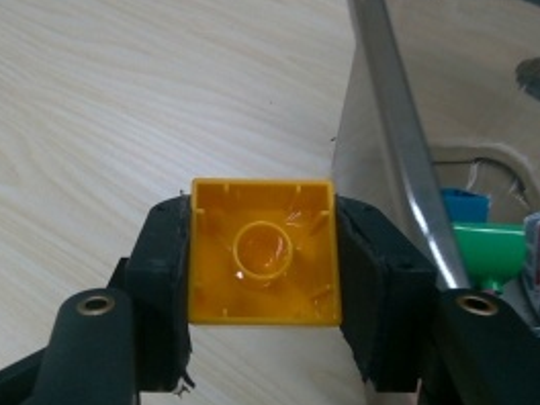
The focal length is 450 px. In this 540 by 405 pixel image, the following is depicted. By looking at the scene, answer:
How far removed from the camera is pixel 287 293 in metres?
0.095

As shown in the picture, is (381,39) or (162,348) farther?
(381,39)

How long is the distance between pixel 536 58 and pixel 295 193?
1.086 ft

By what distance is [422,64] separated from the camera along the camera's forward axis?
340 mm

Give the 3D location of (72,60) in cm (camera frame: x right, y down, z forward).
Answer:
(-14.8, -10.6, 31.7)

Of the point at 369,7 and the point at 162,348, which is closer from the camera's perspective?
the point at 162,348

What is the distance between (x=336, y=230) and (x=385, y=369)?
2.9 cm

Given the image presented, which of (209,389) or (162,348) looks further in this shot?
(209,389)

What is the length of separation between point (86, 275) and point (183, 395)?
83 millimetres

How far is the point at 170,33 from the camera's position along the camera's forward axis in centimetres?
33.9

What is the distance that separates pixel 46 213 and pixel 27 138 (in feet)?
0.205

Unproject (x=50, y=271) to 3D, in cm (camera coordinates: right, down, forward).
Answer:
(-12.2, 3.8, 23.4)

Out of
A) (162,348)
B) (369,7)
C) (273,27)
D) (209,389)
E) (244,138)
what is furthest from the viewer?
(273,27)

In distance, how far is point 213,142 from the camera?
288 millimetres

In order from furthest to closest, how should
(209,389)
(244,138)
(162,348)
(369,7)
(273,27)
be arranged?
(273,27) → (244,138) → (209,389) → (369,7) → (162,348)

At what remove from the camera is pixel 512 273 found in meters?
0.211

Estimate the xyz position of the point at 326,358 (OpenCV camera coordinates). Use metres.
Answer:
(0.027, 0.078, 0.225)

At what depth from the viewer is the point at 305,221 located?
0.102 m

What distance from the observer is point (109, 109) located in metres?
0.296

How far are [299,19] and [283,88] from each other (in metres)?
0.078

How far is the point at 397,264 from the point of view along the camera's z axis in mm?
75

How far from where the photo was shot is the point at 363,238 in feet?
0.283

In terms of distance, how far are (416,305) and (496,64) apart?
0.326 metres
